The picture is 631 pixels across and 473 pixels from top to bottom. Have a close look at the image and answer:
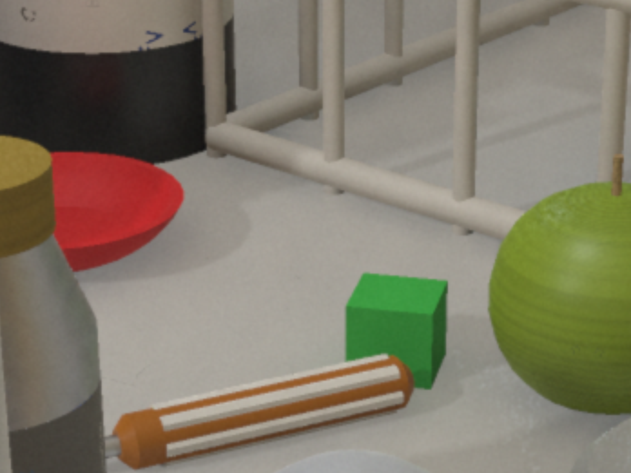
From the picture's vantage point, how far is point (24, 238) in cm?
36.8

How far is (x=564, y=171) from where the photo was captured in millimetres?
669

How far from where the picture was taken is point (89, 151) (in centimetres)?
67.1

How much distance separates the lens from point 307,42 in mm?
704

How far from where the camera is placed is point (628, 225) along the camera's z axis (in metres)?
0.488

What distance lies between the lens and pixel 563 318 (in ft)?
1.590
